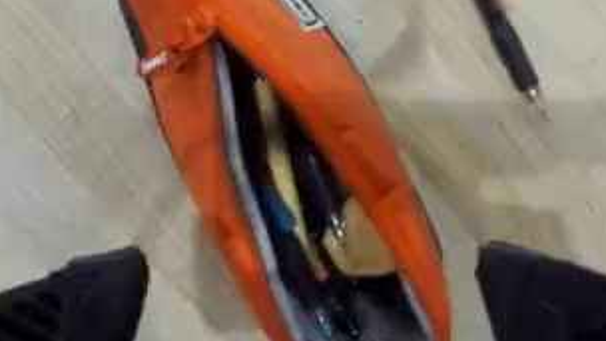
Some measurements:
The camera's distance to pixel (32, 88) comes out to 37.4 centimetres.
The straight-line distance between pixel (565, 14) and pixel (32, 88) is 27.1 centimetres.
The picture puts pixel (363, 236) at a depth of 34.9 centimetres.
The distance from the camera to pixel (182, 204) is 37.8 centimetres.
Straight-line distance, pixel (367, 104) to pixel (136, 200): 14.2 centimetres.
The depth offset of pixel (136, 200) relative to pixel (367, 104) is 7.4 centimetres.
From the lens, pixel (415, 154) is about 37.5 centimetres away.
